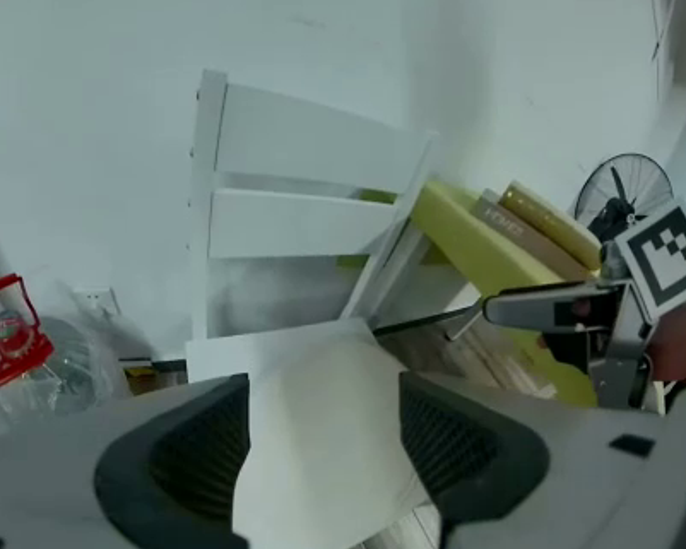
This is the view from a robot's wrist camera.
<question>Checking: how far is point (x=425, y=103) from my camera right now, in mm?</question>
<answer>Approx. 453 millimeters</answer>
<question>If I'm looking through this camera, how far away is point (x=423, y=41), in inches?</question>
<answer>Approx. 14 inches</answer>
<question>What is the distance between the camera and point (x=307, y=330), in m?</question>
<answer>Approx. 0.54 meters</answer>
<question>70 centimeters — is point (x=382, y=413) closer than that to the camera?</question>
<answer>Yes</answer>
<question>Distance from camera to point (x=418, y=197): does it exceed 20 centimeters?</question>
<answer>Yes</answer>
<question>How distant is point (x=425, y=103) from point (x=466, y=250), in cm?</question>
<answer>Approx. 32 centimeters</answer>
